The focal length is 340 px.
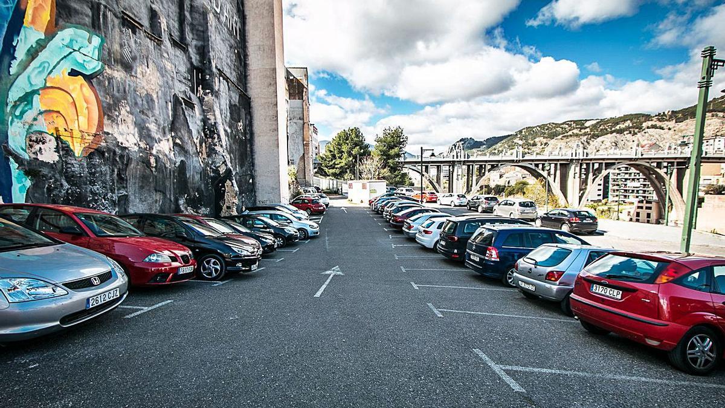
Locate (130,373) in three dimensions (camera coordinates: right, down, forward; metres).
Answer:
(-2.32, 1.69, 3.36)

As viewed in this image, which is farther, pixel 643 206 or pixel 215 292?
pixel 643 206

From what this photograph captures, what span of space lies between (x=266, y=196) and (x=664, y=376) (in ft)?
88.9

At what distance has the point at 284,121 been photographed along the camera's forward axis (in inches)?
1219

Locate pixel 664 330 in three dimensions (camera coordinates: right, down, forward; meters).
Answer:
(3.45, 1.44, 3.84)

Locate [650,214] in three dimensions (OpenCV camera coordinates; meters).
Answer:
(27.60, 0.98, 32.25)

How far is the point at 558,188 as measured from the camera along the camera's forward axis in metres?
63.2

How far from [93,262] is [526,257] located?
735 cm

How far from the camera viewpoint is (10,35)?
827 cm

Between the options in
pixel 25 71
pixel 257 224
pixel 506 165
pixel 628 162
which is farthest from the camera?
pixel 506 165

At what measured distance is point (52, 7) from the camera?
31.3 ft

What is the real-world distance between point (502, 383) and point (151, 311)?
509 cm

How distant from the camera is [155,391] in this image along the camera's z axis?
3062mm

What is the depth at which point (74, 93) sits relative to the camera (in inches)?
396

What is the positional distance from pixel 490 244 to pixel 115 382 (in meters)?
7.44

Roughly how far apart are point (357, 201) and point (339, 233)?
26887 millimetres

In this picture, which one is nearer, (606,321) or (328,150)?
(606,321)

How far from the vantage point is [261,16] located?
89.9ft

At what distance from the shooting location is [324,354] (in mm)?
3939

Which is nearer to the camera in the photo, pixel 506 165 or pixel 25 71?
pixel 25 71

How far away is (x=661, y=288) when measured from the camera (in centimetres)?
396

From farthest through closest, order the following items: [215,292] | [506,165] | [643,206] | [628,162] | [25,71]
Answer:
[506,165] → [628,162] → [643,206] → [25,71] → [215,292]

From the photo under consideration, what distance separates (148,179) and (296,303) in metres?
11.0
